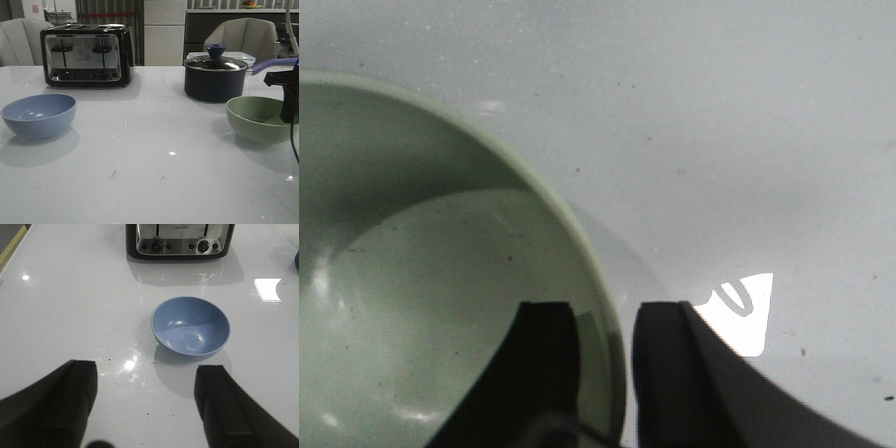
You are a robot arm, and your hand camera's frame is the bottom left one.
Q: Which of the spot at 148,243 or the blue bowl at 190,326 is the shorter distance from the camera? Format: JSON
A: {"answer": "blue bowl at 190,326"}
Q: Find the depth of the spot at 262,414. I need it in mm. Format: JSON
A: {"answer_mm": 78}
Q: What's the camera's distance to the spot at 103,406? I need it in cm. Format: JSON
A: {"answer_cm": 35.1}
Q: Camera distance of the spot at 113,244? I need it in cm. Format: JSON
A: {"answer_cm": 65.5}
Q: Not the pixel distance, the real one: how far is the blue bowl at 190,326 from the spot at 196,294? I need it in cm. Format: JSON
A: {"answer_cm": 10.4}
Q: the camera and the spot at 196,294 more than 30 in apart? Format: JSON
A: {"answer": false}
